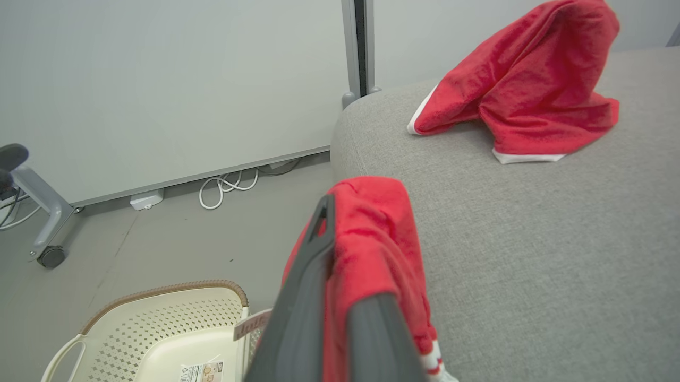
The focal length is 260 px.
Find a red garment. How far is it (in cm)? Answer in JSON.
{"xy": [520, 85], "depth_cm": 23.9}
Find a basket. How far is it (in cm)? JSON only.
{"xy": [156, 337], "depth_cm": 50.5}
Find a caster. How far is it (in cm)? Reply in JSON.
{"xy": [53, 256], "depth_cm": 70.9}
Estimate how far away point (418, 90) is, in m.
0.43
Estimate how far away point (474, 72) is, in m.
0.27
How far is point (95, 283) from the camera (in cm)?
66.1
